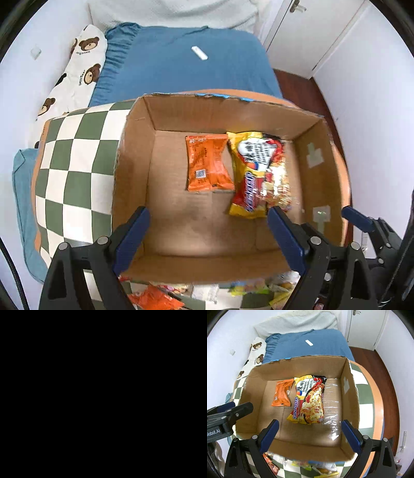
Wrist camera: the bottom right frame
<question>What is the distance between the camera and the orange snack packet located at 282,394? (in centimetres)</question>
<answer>25.6</answer>
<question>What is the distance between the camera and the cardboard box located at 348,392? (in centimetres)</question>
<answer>19.2</answer>
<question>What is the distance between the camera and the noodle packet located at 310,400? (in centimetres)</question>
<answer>22.8</answer>
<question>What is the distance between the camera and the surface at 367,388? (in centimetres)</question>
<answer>22.4</answer>
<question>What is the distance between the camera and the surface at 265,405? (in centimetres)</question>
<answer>28.8</answer>
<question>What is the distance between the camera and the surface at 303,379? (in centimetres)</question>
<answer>27.5</answer>
